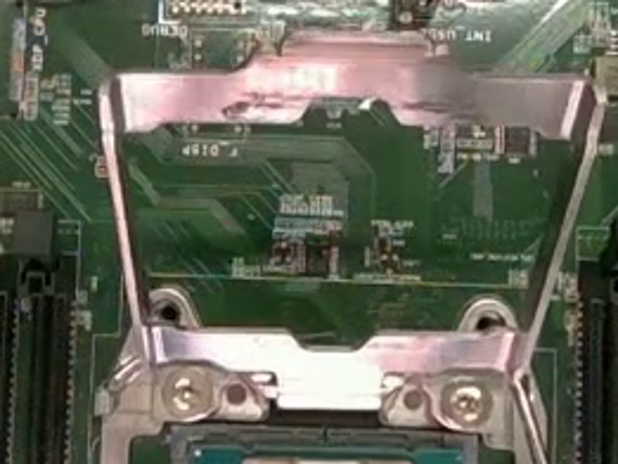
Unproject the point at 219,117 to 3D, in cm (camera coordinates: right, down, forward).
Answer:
(-1.6, -2.0, 16.3)

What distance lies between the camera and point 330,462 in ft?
0.52

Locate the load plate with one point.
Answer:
(325, 79)

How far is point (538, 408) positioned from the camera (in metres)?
0.16

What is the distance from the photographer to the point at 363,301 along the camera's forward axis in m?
0.17

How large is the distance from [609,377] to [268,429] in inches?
2.30

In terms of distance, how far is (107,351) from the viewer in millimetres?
162

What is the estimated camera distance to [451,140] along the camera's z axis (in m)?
0.17

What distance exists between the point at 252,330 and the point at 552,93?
6.6 centimetres

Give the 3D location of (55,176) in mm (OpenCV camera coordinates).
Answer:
(-45, -10, 163)

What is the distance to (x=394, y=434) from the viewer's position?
15.9cm

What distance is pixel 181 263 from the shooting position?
6.44 inches

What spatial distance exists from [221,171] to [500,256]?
2.00 inches

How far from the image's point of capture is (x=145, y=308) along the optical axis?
0.532ft

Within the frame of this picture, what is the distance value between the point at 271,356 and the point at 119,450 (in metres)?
0.03
